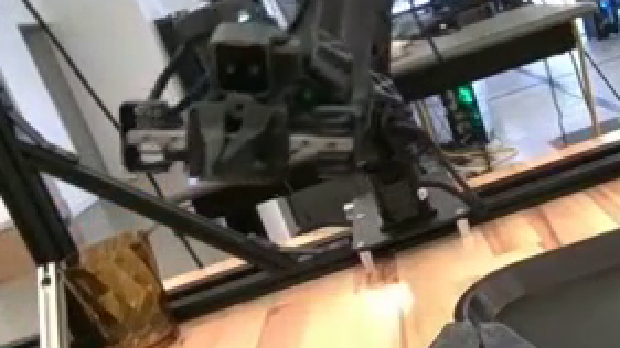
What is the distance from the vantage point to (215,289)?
0.811m

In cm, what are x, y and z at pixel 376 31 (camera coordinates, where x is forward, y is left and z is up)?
(73.9, -7.0, 14.3)

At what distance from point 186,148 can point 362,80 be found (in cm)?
21.6

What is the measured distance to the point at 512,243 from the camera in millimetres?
660

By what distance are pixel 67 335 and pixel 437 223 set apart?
392 mm

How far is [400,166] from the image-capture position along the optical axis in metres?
0.743

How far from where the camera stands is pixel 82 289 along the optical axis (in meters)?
0.762

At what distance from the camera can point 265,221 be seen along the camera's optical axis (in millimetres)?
1162

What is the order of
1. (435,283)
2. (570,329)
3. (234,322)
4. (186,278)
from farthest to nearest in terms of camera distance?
(186,278) > (234,322) > (435,283) > (570,329)

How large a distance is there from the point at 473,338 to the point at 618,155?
2.354 feet

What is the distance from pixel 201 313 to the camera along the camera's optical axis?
79.1cm

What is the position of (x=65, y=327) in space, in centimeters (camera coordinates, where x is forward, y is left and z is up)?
(75.7, 24.3, -15.6)

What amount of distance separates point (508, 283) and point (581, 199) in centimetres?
21.7

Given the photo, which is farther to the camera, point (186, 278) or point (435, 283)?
point (186, 278)

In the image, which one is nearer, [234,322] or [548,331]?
[548,331]

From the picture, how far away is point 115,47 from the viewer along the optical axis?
17.559 feet

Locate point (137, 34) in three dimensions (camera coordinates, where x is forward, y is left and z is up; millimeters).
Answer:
(5326, 1171, 968)

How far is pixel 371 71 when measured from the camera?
73.0cm

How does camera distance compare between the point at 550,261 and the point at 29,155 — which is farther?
the point at 29,155

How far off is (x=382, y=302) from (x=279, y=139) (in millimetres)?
190

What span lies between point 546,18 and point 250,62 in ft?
2.396

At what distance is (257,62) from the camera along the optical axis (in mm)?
566

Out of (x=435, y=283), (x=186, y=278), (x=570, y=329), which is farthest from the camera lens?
(x=186, y=278)
